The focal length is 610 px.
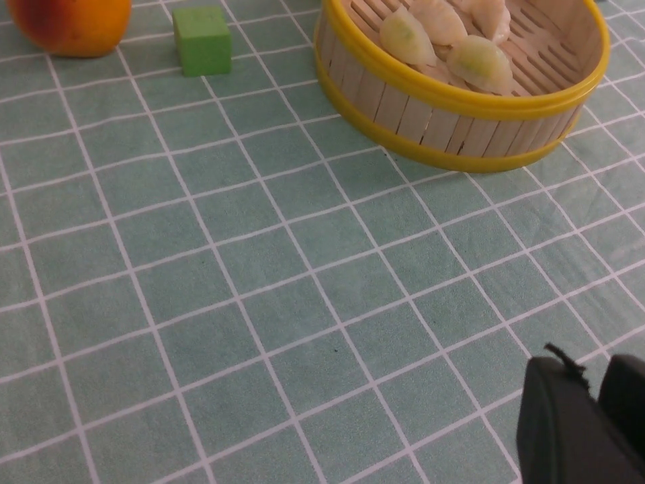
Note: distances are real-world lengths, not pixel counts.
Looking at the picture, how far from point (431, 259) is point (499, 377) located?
88 mm

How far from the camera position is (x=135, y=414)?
31.2 centimetres

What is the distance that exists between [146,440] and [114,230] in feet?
0.430

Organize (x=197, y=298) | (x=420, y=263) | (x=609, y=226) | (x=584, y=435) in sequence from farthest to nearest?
(x=609, y=226) → (x=420, y=263) → (x=197, y=298) → (x=584, y=435)

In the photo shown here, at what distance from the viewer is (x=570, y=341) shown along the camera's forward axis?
378mm

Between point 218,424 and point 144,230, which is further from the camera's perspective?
point 144,230

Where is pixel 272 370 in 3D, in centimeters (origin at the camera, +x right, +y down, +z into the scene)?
(-2.8, 7.1, 33.6)

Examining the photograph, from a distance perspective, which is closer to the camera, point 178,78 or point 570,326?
point 570,326

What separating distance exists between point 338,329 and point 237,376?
0.065 meters

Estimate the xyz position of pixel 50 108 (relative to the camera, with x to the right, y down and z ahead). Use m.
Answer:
(-0.182, -0.090, 0.419)

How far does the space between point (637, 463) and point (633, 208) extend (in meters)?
0.426

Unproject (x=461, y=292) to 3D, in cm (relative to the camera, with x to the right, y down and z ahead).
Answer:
(9.0, 3.2, 38.7)

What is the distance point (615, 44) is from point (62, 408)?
1.923 feet

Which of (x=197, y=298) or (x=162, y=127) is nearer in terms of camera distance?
(x=197, y=298)

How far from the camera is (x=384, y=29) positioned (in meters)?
0.447

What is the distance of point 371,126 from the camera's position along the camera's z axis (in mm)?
438

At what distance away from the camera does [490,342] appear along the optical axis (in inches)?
14.48

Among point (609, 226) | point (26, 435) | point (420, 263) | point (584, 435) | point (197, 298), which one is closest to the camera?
point (584, 435)

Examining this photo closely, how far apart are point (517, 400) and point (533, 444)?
0.862ft

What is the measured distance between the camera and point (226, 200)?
40.0 cm

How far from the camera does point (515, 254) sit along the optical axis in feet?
1.358

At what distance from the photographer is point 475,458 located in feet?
1.065

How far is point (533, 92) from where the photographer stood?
0.457 metres
